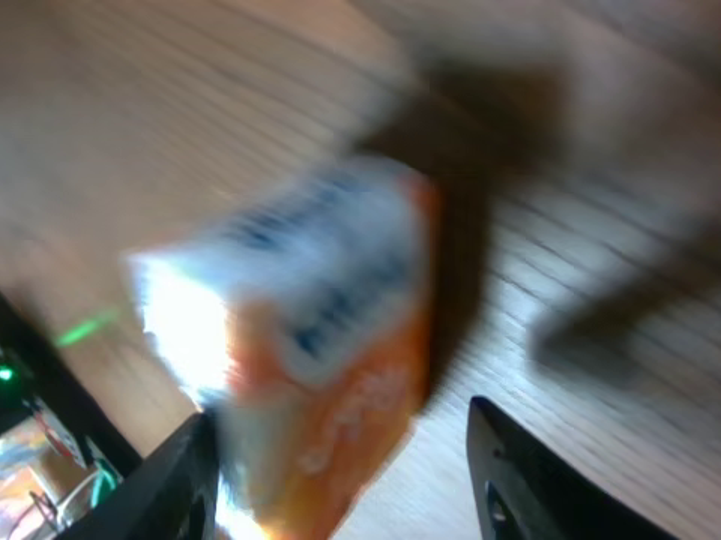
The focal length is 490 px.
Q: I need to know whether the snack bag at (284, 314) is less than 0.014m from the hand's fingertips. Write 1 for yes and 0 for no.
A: 0
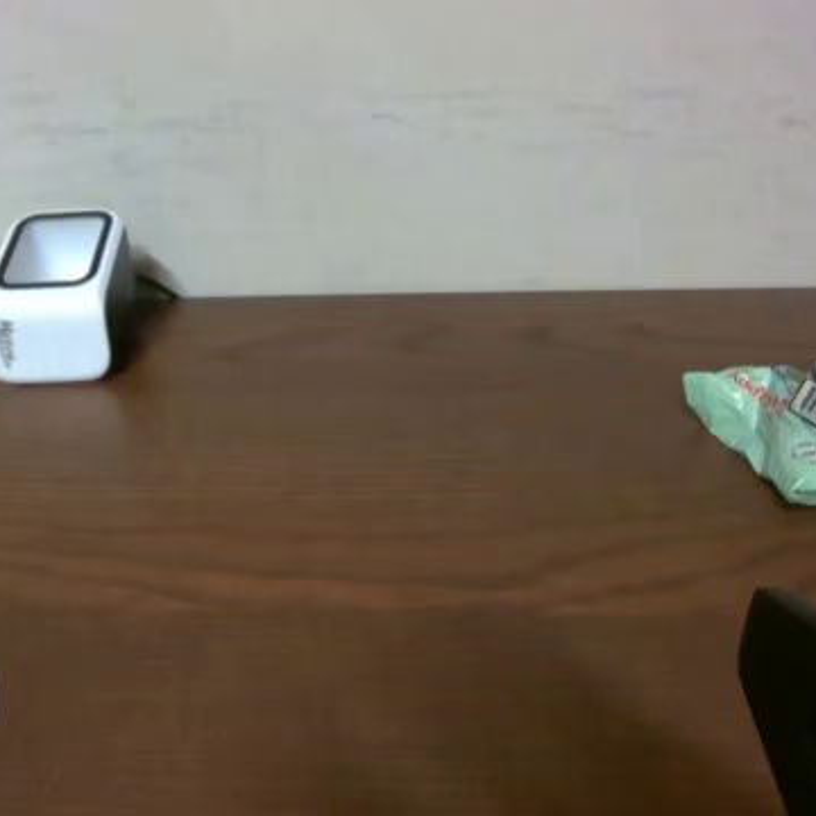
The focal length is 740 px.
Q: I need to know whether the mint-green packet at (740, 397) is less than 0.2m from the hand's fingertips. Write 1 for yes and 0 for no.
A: 0
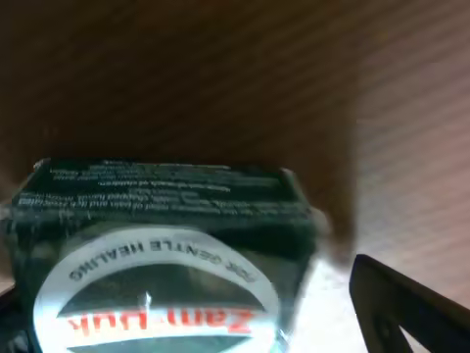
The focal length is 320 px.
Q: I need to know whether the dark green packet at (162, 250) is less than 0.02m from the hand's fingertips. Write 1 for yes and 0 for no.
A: 0
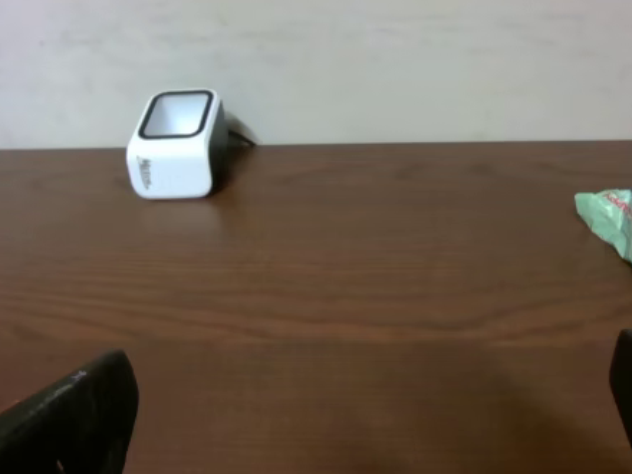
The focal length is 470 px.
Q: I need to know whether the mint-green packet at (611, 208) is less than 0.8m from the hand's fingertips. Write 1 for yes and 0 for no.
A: 1
